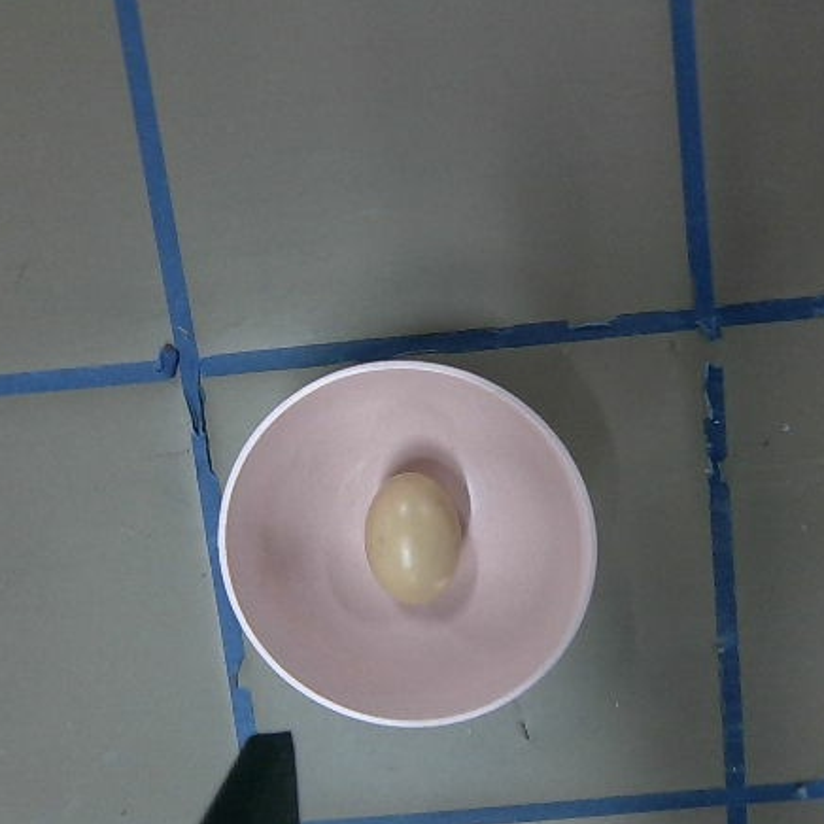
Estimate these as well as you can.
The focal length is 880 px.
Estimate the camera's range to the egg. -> approximately 0.377 m
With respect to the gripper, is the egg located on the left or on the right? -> left
